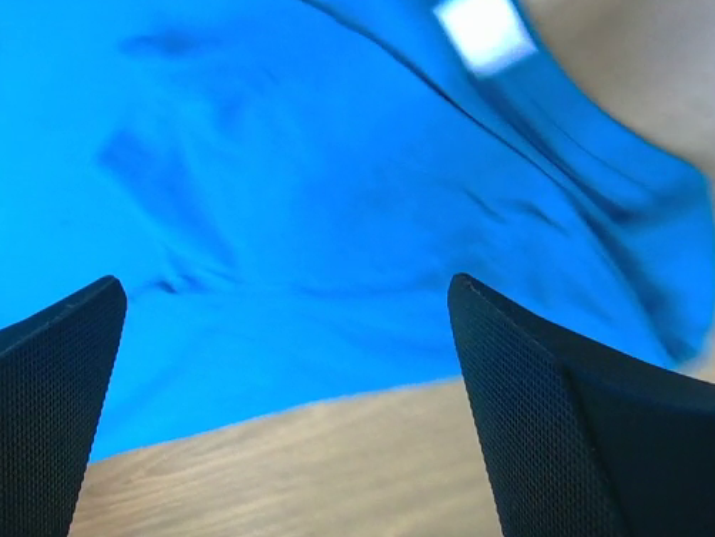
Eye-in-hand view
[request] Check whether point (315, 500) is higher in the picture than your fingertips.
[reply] No.
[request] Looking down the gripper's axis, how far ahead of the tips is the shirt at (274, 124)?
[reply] It's 10.6 cm.
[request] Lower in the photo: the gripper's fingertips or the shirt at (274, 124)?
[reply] The gripper's fingertips are lower in the photo.
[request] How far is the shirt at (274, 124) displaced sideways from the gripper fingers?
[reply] Just about 0.7 cm left.
